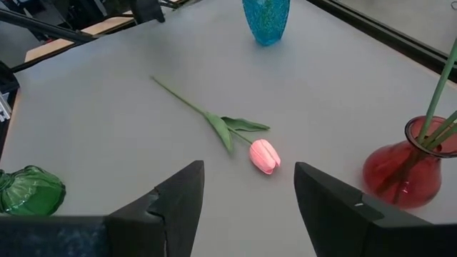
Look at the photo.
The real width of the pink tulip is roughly 4.4 cm.
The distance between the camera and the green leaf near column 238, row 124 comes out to 36.2 cm.
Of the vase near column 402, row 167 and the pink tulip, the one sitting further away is the pink tulip.
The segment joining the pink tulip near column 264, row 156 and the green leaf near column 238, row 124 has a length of 8.4 cm.
